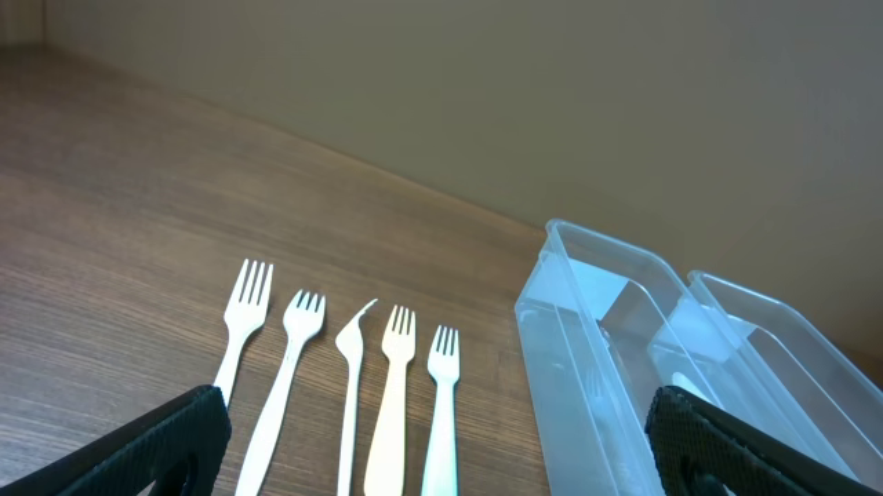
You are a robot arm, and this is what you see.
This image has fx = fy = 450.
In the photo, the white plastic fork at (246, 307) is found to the left of the gripper.
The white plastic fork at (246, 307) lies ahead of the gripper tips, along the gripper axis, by 20 centimeters.
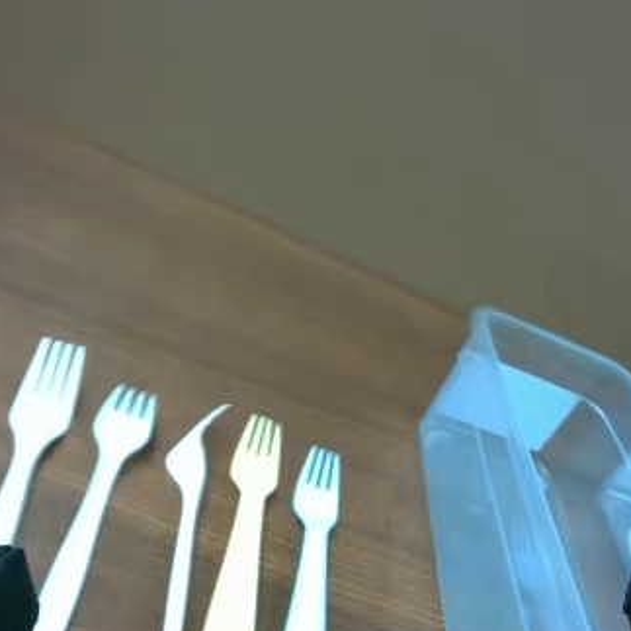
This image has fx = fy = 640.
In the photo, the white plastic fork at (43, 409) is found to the left of the gripper.
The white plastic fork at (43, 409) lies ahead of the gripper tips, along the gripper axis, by 20 centimeters.
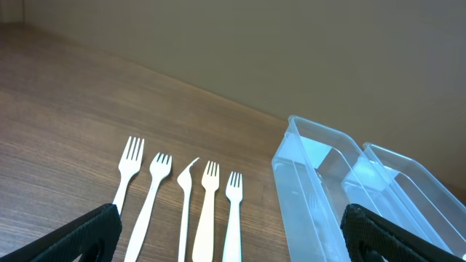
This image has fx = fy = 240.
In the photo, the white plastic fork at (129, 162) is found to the left of the gripper.
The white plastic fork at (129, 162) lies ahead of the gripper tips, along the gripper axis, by 20 centimeters.
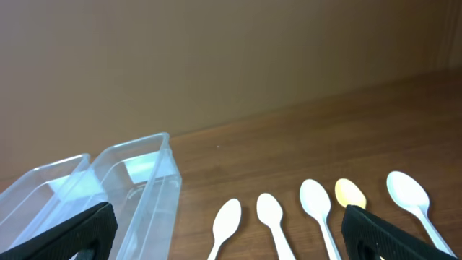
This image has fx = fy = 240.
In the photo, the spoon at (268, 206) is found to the right of the gripper.
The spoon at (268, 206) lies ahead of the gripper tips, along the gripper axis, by 18 centimeters.
